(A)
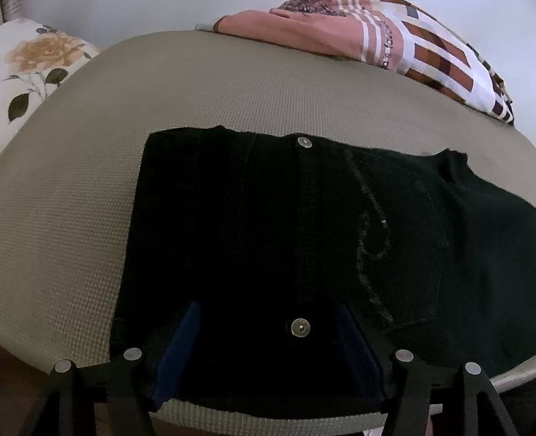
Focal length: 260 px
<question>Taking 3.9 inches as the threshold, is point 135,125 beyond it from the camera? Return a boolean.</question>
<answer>true</answer>
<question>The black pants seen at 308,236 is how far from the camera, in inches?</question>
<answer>5.3</answer>
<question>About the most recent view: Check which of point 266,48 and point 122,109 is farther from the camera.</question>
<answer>point 266,48</answer>
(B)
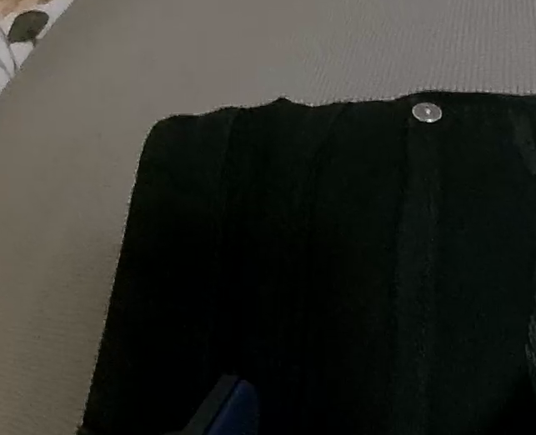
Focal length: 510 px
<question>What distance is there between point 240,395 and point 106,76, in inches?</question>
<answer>12.0</answer>
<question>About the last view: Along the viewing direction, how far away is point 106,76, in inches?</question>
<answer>14.0</answer>
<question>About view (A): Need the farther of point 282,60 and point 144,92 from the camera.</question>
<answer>point 282,60</answer>
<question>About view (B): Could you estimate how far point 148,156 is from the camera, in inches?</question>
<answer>7.6</answer>
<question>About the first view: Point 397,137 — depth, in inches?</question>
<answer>10.4</answer>
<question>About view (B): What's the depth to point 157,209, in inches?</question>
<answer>7.0</answer>
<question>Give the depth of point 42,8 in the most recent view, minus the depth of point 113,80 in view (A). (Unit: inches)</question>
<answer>7.5</answer>
